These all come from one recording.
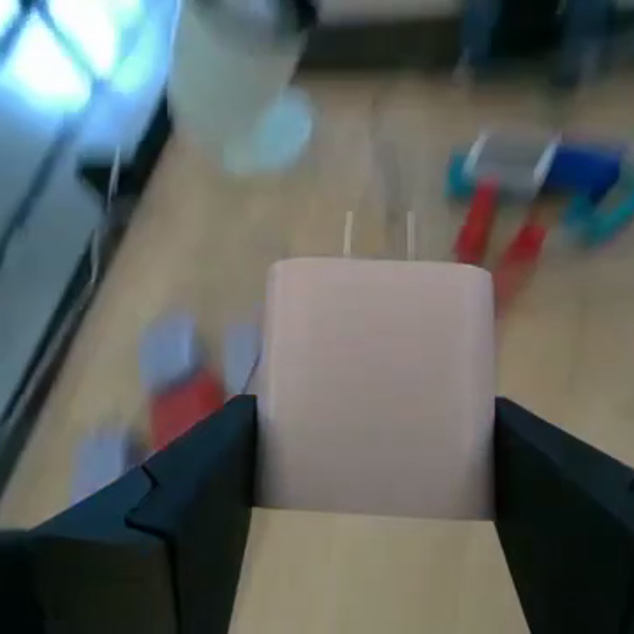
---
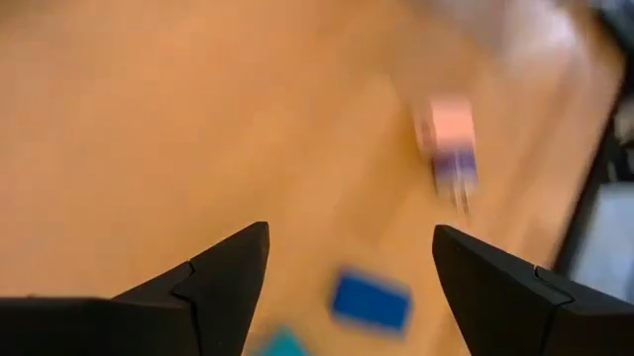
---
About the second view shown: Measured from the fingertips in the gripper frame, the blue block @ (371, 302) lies 31 mm right, 125 mm down and 114 mm forward.
